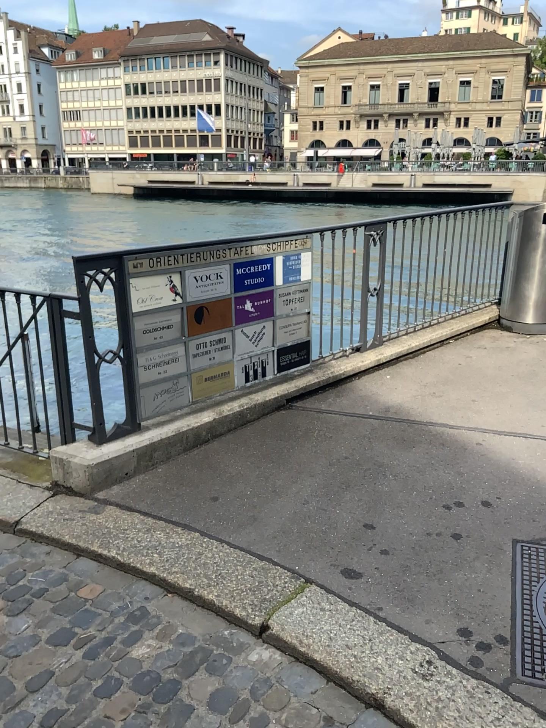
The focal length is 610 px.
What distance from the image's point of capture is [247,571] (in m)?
2.48

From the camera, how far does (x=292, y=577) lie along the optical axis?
244 centimetres

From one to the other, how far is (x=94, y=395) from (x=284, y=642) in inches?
63.6

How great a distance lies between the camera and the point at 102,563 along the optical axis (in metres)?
2.63

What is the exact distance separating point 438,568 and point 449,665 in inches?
19.6

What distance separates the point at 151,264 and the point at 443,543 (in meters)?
1.98

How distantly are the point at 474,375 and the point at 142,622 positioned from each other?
306 centimetres

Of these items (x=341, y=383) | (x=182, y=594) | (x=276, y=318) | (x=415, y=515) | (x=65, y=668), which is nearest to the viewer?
(x=65, y=668)

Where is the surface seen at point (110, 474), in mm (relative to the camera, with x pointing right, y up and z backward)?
(-855, -632, -3229)

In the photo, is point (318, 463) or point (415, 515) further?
point (318, 463)

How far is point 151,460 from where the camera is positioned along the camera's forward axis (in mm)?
3352

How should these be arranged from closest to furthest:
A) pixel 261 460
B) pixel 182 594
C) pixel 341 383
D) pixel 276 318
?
pixel 182 594, pixel 261 460, pixel 276 318, pixel 341 383

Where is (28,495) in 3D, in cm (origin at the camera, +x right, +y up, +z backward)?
(-126, -72, -314)

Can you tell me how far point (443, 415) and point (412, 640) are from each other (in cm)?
191

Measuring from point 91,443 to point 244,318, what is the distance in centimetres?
118

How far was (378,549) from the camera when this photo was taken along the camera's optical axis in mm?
2586

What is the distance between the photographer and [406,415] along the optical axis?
151 inches

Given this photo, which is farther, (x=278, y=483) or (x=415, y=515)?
(x=278, y=483)

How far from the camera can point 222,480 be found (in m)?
3.15

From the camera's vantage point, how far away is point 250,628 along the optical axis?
2229 mm

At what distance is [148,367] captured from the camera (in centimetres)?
336

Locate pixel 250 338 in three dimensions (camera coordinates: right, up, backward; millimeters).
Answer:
(-136, 111, -3834)

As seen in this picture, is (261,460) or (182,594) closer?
(182,594)
